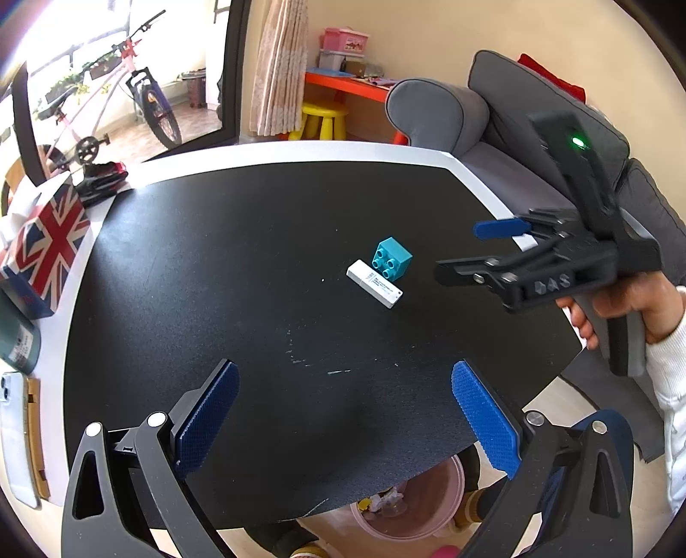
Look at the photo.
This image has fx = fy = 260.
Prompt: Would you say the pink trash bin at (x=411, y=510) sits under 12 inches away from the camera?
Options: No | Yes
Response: No

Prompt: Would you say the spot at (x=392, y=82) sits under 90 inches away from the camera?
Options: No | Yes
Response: Yes

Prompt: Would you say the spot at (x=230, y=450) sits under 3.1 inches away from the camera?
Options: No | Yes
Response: No

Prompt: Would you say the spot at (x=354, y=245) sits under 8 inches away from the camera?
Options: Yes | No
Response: No

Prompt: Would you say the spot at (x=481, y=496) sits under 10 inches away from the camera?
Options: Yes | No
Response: No

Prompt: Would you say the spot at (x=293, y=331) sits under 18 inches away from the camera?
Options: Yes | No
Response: Yes

